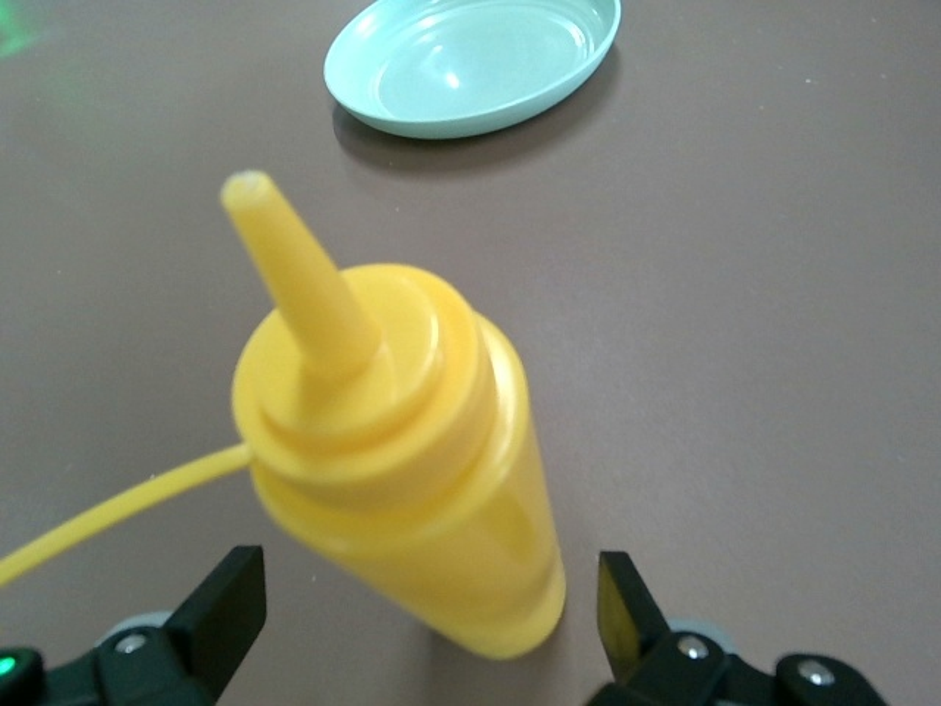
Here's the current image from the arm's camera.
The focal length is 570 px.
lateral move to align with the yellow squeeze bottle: 0.1 in left.
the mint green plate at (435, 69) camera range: 15.6 in.
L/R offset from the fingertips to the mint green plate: 0.5 in left.
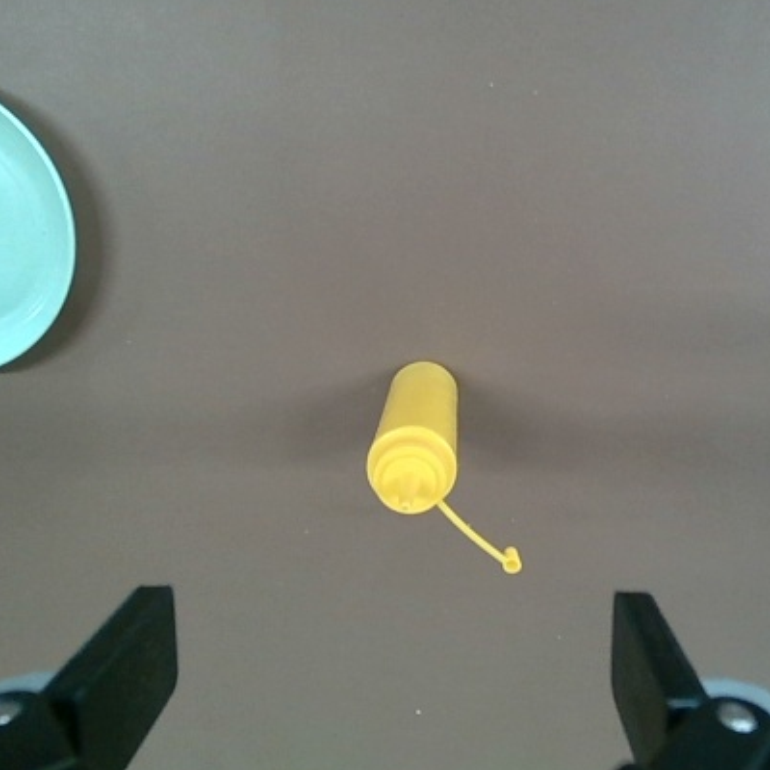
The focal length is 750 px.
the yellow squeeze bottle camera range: 14.8 in.
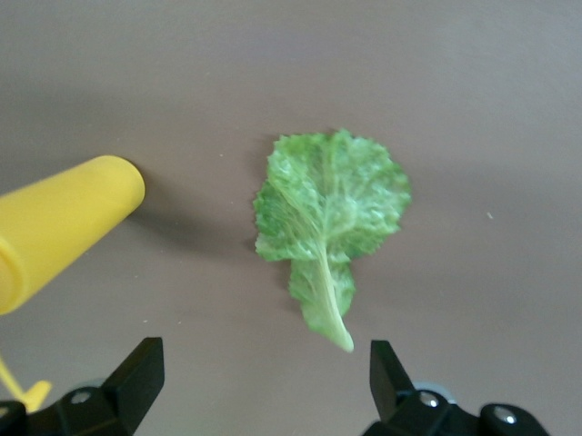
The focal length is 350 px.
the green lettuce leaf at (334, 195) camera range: 10.2 in.
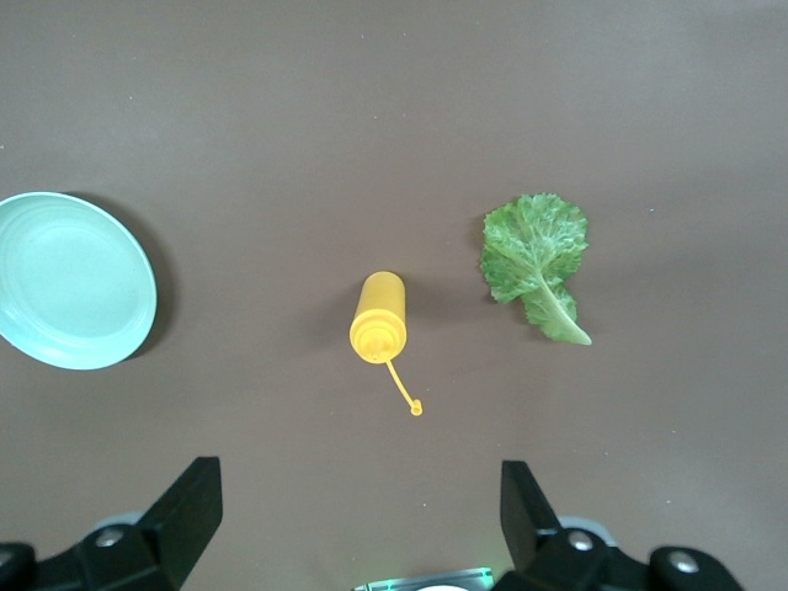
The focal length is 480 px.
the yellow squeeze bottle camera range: 15.1 in.
